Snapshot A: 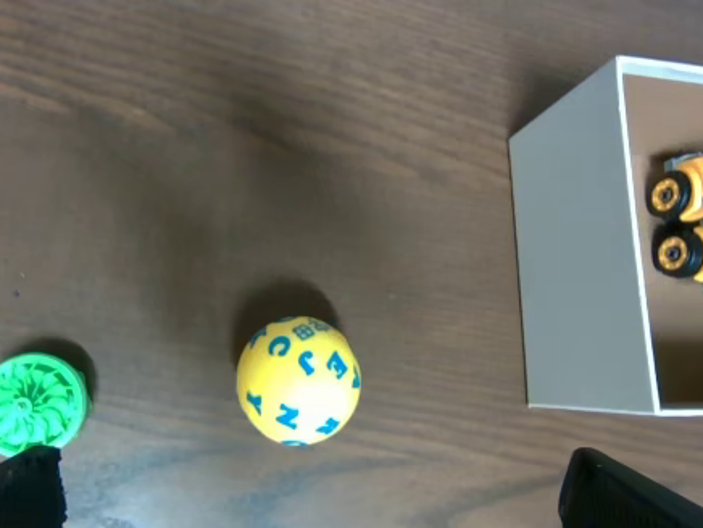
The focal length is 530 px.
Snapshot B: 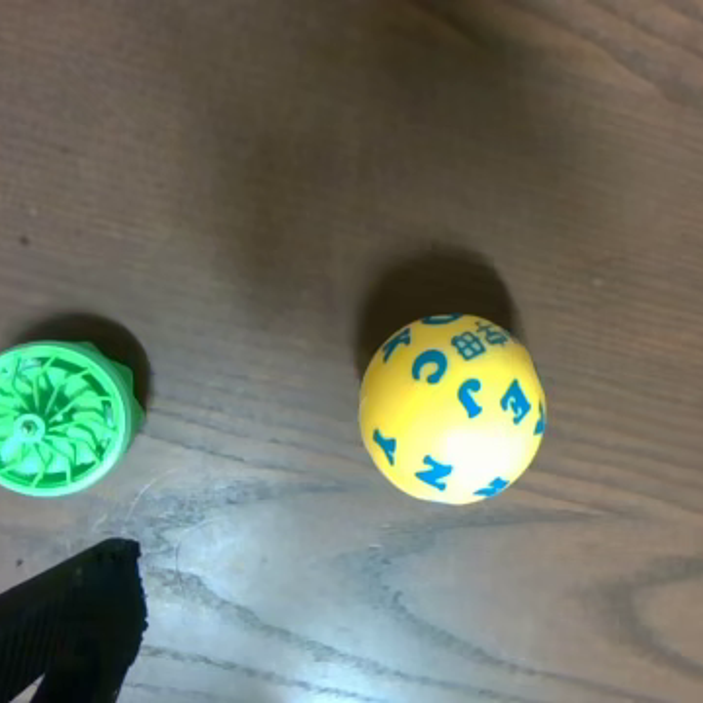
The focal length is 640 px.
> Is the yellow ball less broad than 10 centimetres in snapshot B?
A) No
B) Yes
B)
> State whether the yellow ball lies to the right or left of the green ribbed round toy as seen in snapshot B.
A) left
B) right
B)
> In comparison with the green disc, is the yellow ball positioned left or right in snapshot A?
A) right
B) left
A)
